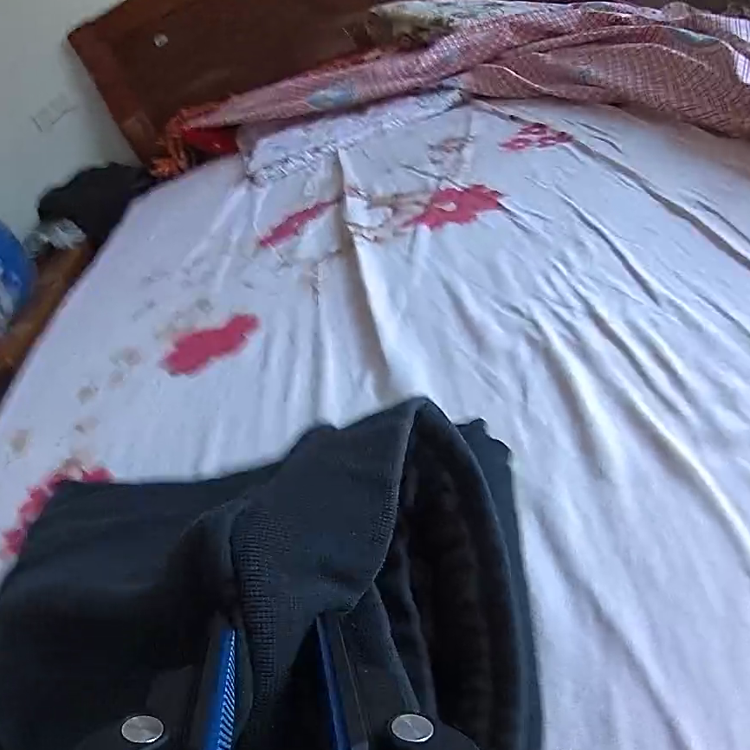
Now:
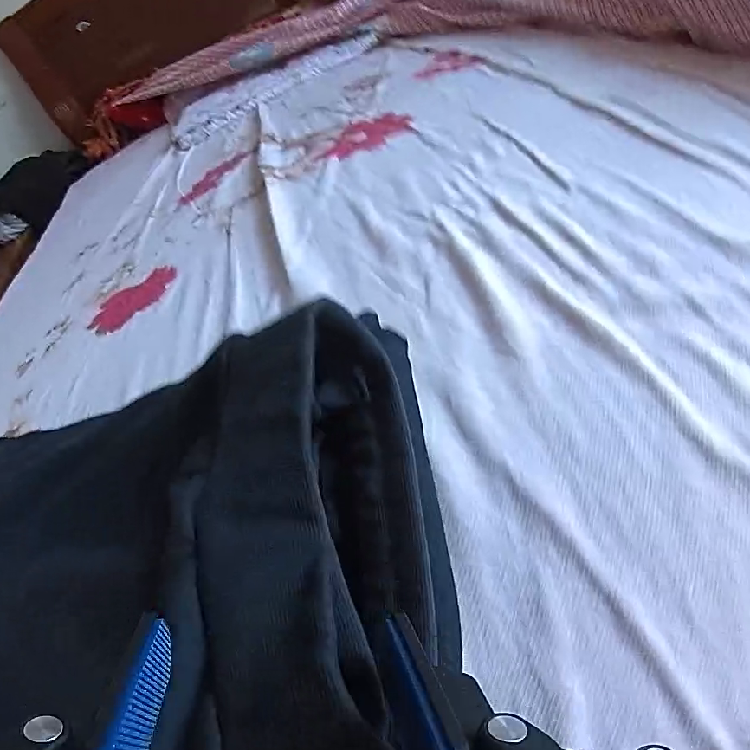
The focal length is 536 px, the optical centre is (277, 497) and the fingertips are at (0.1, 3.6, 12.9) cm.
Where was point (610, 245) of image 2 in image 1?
[696, 371]
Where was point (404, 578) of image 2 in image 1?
[498, 684]
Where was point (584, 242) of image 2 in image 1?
[673, 365]
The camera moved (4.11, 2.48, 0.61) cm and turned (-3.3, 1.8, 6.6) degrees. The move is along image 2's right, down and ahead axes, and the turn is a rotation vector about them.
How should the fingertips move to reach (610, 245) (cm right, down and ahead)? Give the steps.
Match in image 1: (696, 371)
Lens distortion: too large to triangulate
Depth ≈ 22.4 cm
Right of the camera ≈ 17.9 cm
Down from the camera ≈ -13.6 cm
Offset = (right, down, depth) - fingertips = (17.9, -13.6, 22.4) - (0.1, 3.6, 12.9) = (17.8, -17.2, 9.5) cm
Would the fingertips close on that exact spot? no
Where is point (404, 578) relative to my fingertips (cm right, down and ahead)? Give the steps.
Match in image 1: (498, 684)
Lens distortion: too large to triangulate
Depth ≈ 15.6 cm
Right of the camera = (x - centre x) · depth / focal length = (404 - 277) · 15.6 / 536 = 3.7 cm
Down from the camera = (y - centre y) · depth / focal length = (578 - 497) · 15.6 / 536 = 2.4 cm
Offset = (right, down, depth) - fingertips = (3.7, 2.4, 15.6) - (0.1, 3.6, 12.9) = (3.6, -1.2, 2.7) cm
Would the fingertips close on that exact spot? no
